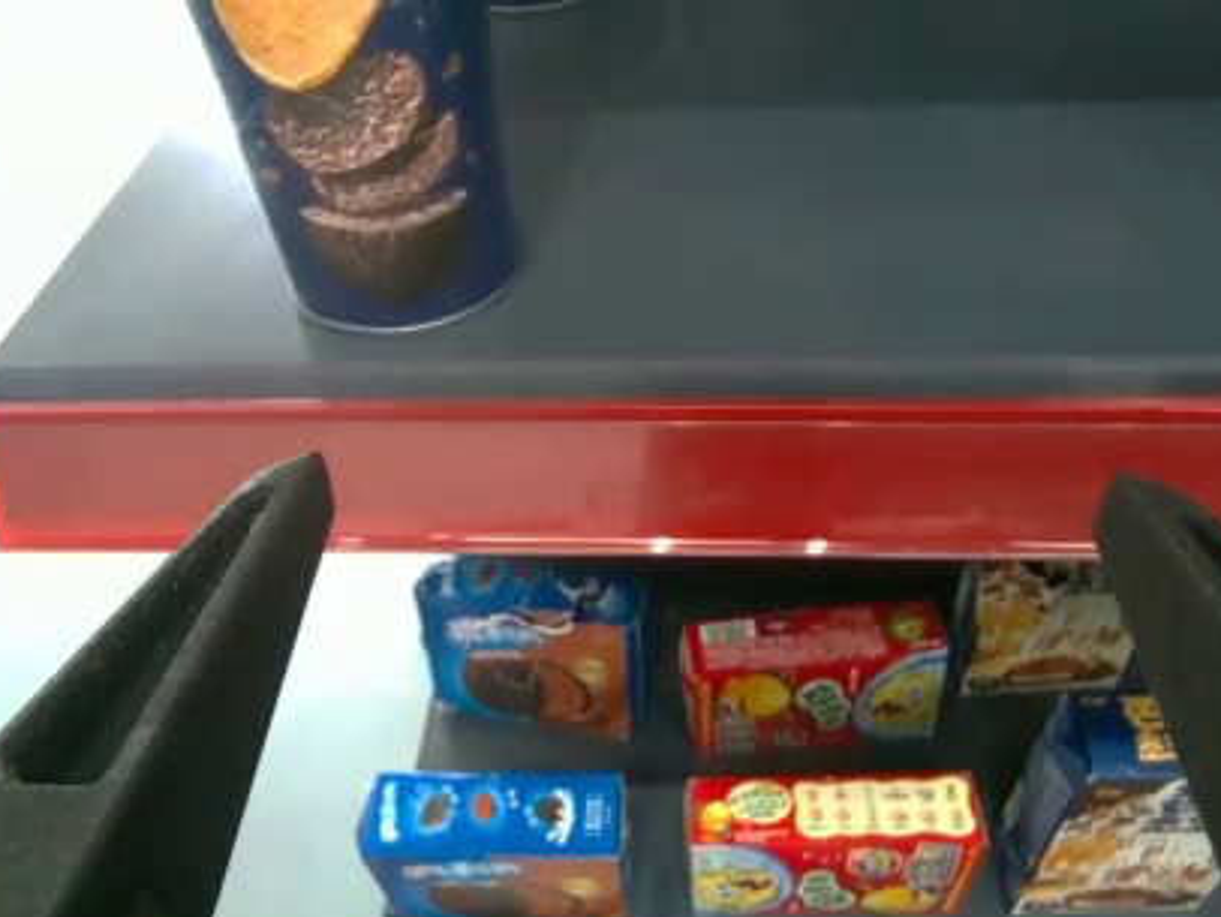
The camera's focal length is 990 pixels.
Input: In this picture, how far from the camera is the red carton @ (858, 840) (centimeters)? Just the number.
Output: 49.0
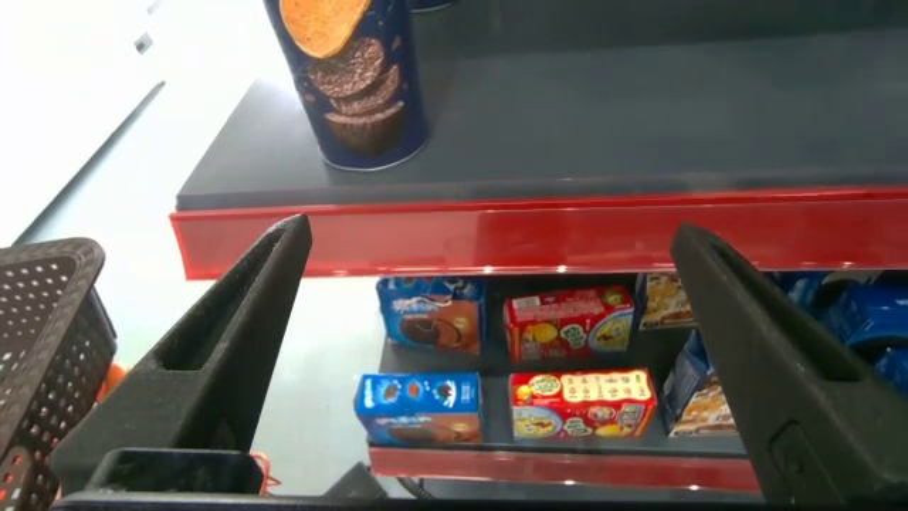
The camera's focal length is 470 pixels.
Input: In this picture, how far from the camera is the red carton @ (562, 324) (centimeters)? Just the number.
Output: 54.9
